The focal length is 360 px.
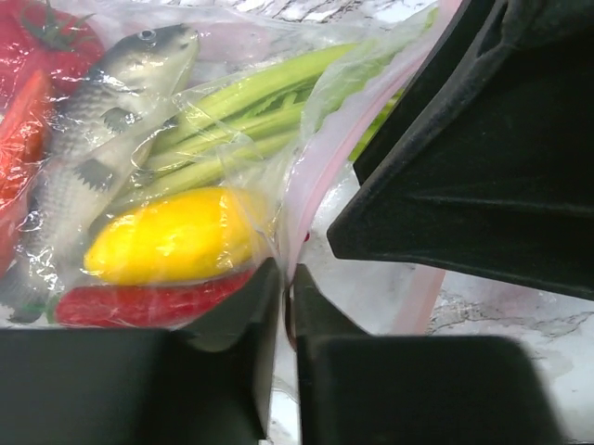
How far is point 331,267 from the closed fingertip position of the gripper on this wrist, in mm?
105

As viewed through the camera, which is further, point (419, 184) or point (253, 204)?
point (253, 204)

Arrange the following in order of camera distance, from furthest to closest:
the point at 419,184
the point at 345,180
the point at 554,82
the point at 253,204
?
the point at 345,180, the point at 253,204, the point at 419,184, the point at 554,82

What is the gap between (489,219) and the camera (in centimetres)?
9.6

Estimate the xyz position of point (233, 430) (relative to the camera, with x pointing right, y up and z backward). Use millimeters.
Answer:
(-11, -33, -59)

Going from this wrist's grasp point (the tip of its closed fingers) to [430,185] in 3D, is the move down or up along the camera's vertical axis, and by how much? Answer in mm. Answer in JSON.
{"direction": "up", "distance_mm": 29}

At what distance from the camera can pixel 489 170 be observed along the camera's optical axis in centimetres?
8.6

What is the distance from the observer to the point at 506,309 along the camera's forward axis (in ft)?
0.76

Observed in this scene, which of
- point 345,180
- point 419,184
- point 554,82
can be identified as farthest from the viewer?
point 345,180

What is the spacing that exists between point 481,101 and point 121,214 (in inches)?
7.89

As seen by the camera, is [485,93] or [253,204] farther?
[253,204]

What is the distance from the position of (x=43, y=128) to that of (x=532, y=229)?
0.24 meters

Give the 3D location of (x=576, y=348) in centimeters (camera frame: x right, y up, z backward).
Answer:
(17.4, -7.6, -22.6)

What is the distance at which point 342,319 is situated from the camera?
0.09 metres

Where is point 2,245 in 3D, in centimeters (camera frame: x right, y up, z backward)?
(-17.8, -1.1, -21.5)

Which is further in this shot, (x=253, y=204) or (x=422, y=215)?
(x=253, y=204)

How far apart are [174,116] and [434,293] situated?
20.1 cm

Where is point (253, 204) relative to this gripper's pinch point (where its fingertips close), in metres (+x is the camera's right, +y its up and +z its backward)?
(-0.020, 0.032, -0.057)

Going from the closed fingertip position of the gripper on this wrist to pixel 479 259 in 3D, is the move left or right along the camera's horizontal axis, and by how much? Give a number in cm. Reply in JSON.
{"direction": "right", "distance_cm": 5.7}

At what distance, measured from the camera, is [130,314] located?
212mm

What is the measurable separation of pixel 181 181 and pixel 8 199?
0.10 meters

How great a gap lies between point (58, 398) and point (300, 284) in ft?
0.28

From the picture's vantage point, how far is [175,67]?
0.23 m

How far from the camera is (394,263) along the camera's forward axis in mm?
243

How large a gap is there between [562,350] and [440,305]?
0.08 meters

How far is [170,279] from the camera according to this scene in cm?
21.4

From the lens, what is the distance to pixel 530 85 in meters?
0.07
